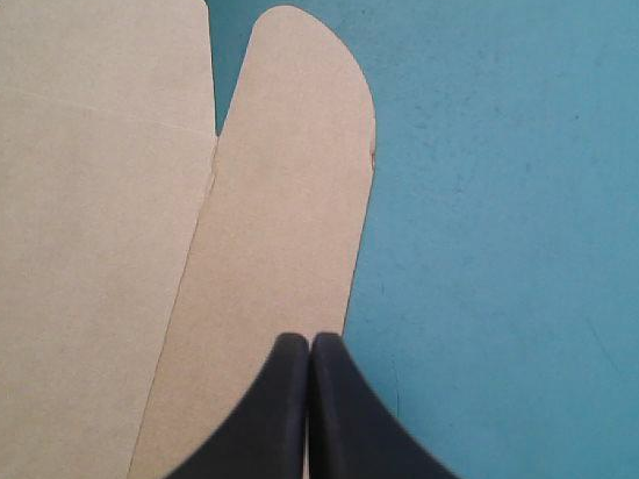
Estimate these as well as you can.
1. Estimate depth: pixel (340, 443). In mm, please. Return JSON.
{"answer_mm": 79}
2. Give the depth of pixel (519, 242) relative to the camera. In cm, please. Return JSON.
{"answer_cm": 33.7}
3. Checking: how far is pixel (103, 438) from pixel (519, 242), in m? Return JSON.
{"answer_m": 0.257}
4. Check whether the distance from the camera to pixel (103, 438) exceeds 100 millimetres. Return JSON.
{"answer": true}
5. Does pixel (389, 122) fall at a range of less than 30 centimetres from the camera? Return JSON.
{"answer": false}
